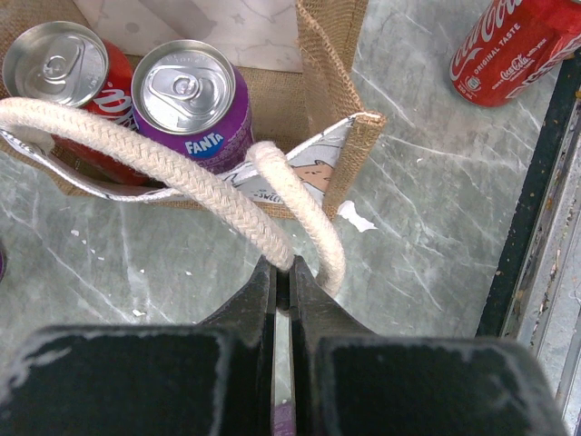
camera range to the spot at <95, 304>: 27.4 cm
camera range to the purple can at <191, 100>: 18.3 cm
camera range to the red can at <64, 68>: 18.3 cm
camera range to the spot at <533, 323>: 27.9 cm
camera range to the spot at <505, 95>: 28.4 cm
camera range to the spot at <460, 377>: 3.6 cm
